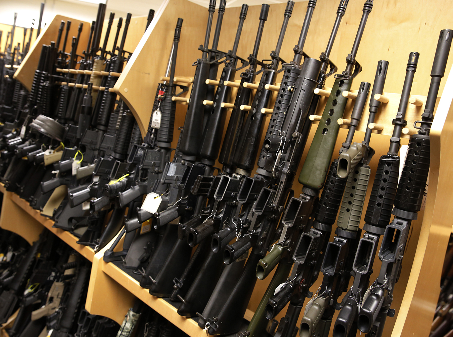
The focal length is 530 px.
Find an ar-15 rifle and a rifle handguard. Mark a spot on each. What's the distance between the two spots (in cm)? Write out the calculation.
Ar-15 rifle: at (224, 160), depth ≈ 161.1 cm
Rifle handguard: at (414, 175), depth ≈ 114.6 cm
Offset in the image plane ≈ 41.4 cm
Depth offset = 161.1 - 114.6 = 46.5 cm
Straight-line distance = sqrt(offset in the image plane^2 + depth offset^2) = sqrt(41.4^2 + 46.5^2) = 62.3 cm
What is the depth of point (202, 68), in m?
1.716
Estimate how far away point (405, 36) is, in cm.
143.6
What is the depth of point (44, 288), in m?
2.398
